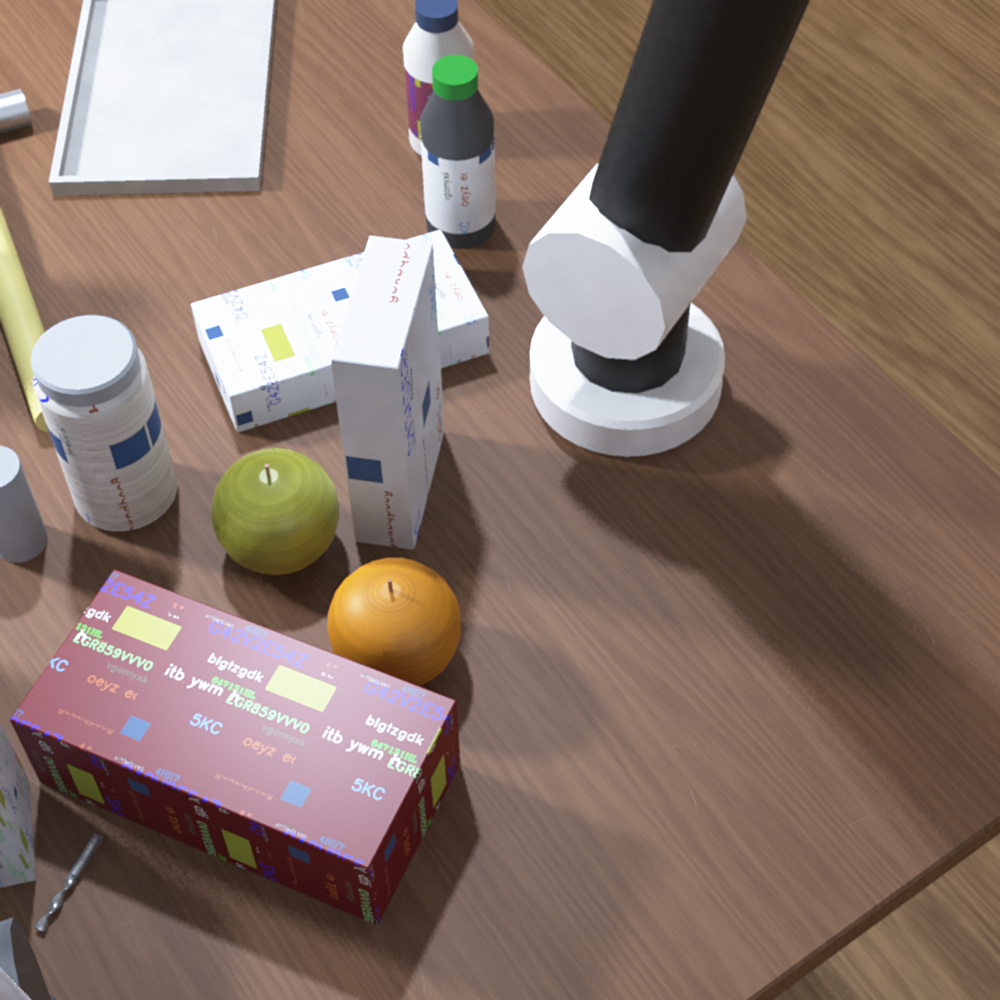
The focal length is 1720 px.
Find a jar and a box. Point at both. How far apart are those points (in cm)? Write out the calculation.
Jar: at (104, 422), depth: about 98.9 cm
Box: at (243, 743), depth: about 90.7 cm
Gap across the image: about 19.5 cm
Depth gap = 98.9 - 90.7 = 8.2 cm
Straight-line distance = sqrt(gap across the image^2 + depth gap^2) = sqrt(19.5^2 + 8.2^2) = 21.2 cm
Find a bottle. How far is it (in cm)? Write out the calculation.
Pixel: (458, 155)
Edge pixels: (422, 153), (494, 150)
Size in the image = sqrt((494 - 422)^2 + (153 - 150)^2) = 72 px
Real size: about 4.9 cm
Depth = focal length * real size / size in the image = 1720 * 4.9 / 72 = 117.1 cm
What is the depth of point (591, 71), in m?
2.563
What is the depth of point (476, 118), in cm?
114.1
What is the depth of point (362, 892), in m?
0.893
